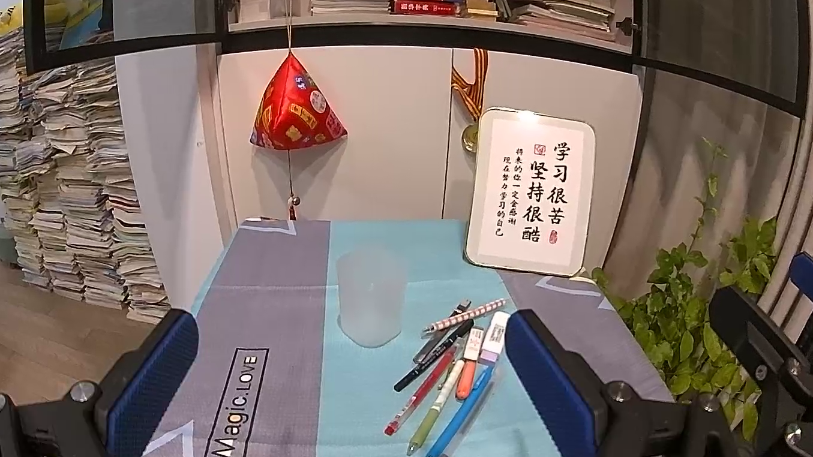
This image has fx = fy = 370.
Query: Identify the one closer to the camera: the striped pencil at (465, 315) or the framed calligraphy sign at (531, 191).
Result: The striped pencil is closest.
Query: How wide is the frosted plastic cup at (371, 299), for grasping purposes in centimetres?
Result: Probably around 7.2 cm.
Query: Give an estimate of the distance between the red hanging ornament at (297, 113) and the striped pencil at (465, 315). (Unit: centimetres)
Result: Estimated: 45.8 cm.
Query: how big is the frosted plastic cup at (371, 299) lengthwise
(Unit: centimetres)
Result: My estimate is 11.7 cm.
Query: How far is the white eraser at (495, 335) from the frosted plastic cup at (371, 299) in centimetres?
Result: 15.5 cm
